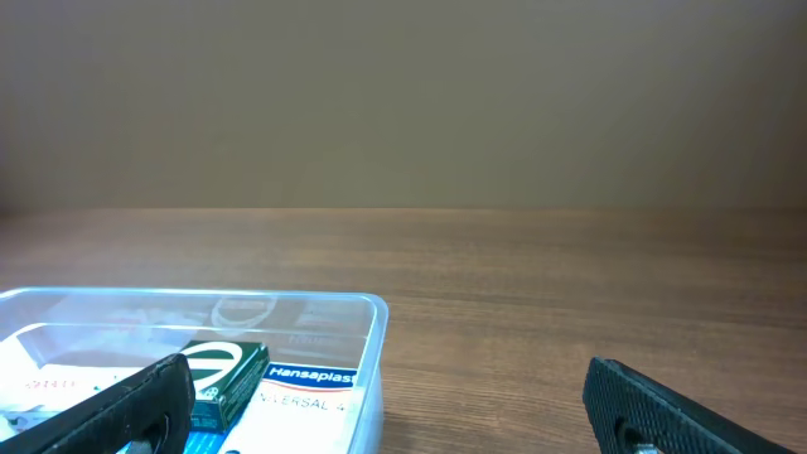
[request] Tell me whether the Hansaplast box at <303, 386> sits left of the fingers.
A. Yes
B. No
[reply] A. Yes
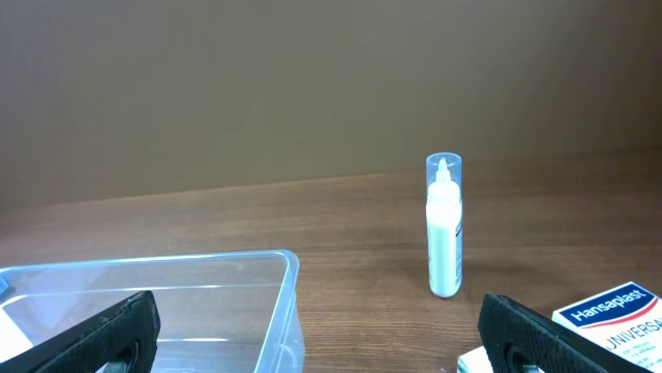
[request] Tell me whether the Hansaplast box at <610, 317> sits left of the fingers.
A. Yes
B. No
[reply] B. No
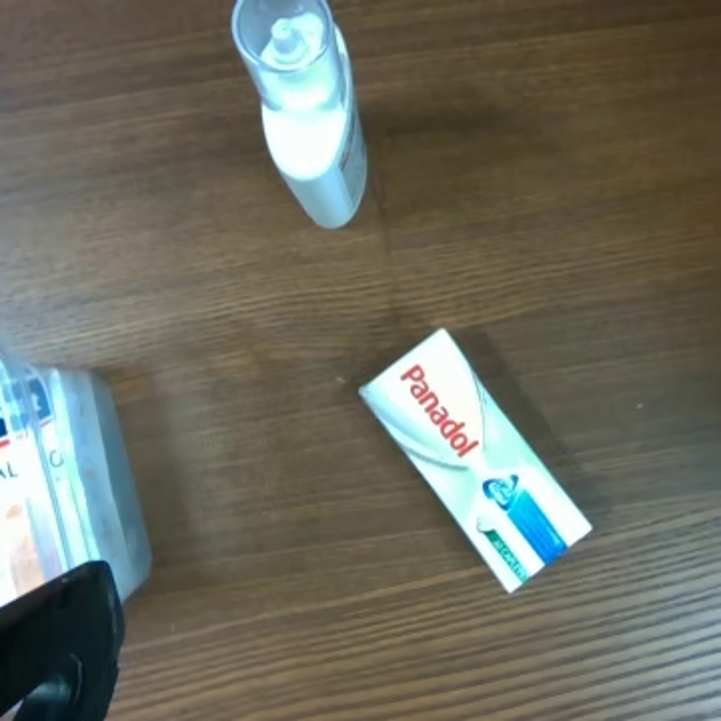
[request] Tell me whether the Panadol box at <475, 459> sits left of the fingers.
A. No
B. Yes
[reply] A. No
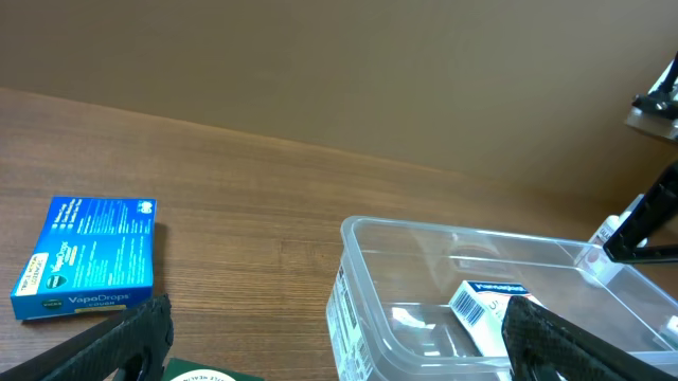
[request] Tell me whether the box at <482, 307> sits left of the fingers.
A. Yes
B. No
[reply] B. No
